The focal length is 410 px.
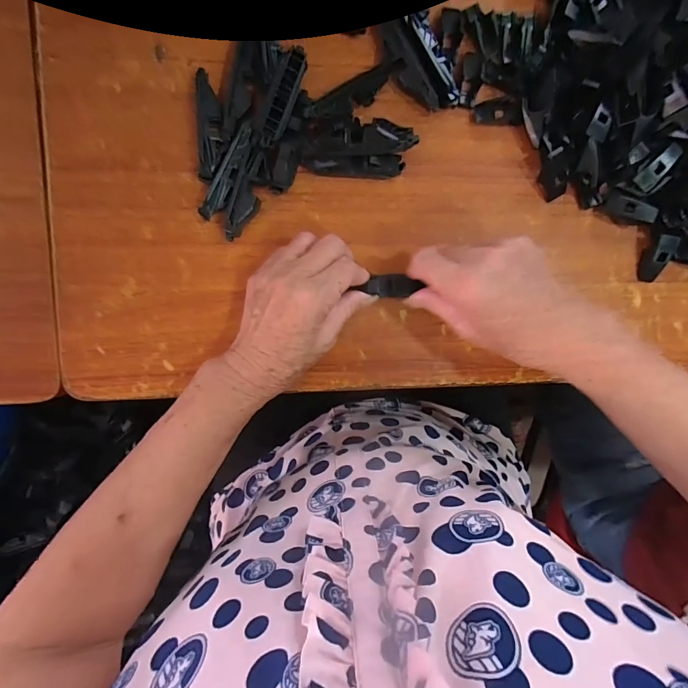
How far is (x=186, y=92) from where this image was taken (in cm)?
31.6

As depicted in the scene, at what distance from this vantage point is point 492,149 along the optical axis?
0.342 m

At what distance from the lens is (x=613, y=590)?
0.690ft

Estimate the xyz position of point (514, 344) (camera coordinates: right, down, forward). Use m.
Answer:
(0.117, 0.000, 0.277)

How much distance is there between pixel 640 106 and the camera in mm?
322

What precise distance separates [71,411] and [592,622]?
0.729 metres

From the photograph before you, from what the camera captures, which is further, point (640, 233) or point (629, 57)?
point (640, 233)

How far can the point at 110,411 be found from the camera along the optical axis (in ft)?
2.220

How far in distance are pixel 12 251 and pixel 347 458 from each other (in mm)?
306

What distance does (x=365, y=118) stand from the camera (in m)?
0.328

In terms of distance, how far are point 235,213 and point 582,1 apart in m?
0.315

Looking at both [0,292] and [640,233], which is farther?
[640,233]

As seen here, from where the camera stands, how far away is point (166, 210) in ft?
1.048

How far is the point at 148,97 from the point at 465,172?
259 millimetres

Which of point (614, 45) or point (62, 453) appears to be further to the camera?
point (62, 453)

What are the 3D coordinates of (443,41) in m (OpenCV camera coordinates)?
(0.081, -0.244, 0.327)

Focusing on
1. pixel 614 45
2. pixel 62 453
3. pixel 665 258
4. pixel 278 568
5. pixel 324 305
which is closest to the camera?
pixel 278 568

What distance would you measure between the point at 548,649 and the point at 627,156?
36.6cm

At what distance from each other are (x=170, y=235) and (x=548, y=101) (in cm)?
32.0

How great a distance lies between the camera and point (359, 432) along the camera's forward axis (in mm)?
380

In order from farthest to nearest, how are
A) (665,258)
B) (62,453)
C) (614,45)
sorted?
(62,453) > (665,258) > (614,45)

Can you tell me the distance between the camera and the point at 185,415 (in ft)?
0.920

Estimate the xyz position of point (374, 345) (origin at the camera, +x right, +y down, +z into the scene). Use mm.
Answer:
(26, 1, 345)
